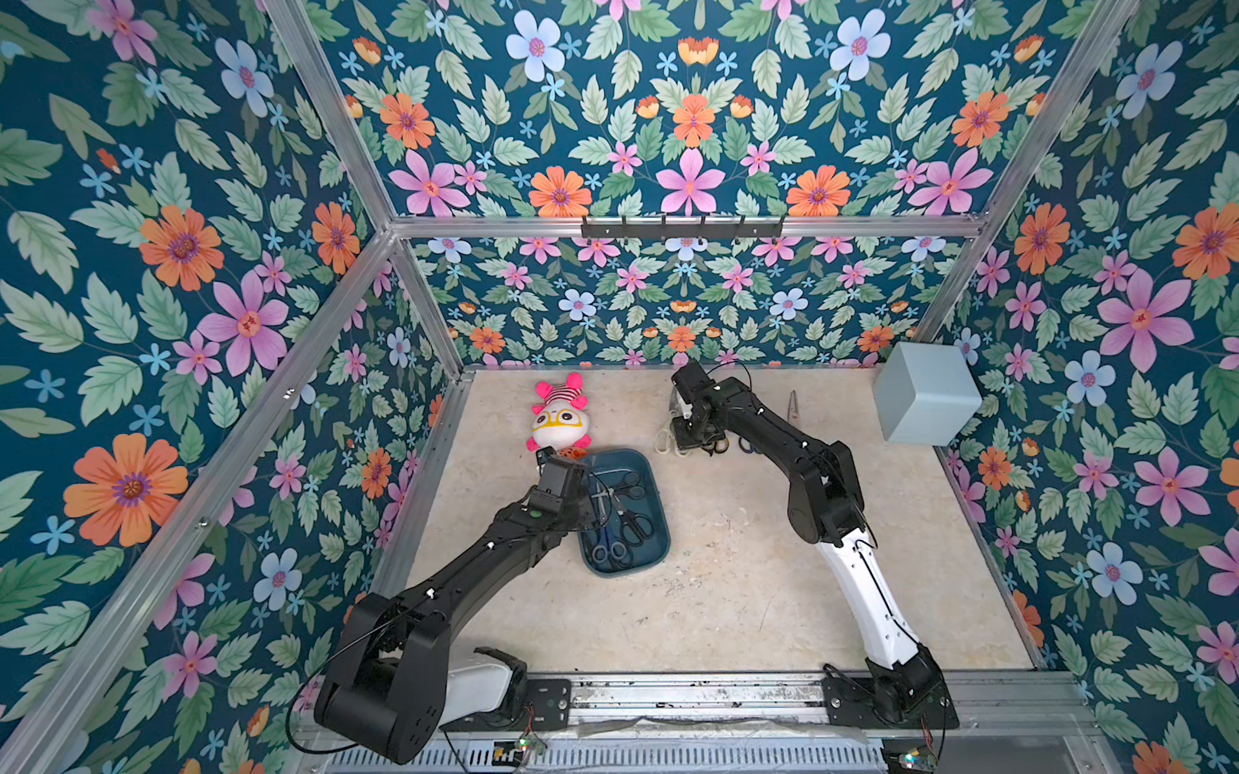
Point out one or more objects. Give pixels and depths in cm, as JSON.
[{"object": "grey cube box", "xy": [925, 393], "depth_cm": 96.7}]
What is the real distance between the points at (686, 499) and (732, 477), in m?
0.116
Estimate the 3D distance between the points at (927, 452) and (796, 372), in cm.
35.7
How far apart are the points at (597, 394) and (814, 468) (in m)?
0.661
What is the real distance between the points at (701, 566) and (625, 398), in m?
0.456
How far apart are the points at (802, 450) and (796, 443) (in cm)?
1.7
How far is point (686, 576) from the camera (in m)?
0.890
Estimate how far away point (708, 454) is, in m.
1.056
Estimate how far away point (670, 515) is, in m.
0.969
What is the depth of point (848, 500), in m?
0.665
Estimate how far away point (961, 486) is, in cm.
106.5
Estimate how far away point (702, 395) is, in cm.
80.7
